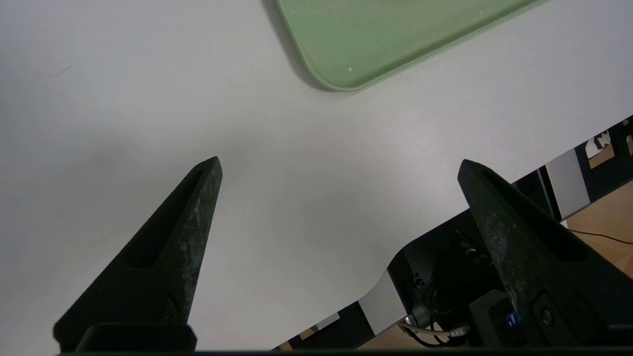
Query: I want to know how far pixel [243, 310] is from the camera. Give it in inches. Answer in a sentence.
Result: Pixel [243, 310] is at a depth of 10.2 inches.
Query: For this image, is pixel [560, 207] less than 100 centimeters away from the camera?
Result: Yes
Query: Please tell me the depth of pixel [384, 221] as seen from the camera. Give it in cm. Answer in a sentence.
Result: Looking through the camera, pixel [384, 221] is about 27.6 centimeters away.
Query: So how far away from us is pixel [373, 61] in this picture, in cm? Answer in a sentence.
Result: In this image, the depth of pixel [373, 61] is roughly 25.1 centimeters.
